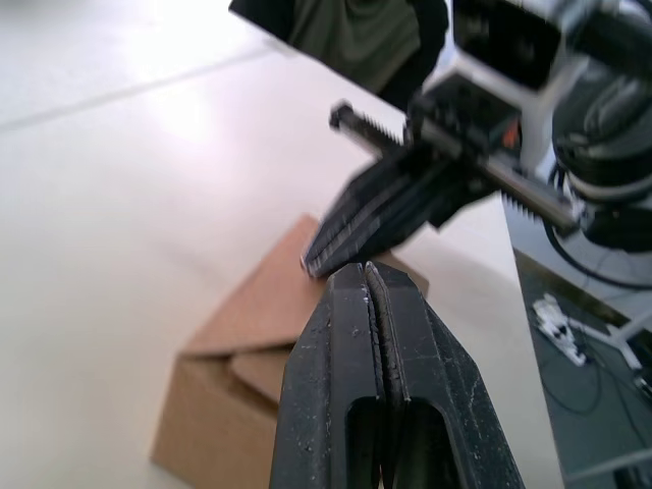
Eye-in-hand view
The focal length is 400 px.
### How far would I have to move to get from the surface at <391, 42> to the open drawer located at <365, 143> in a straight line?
The camera can't see the open drawer from here.

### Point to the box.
<230, 351>

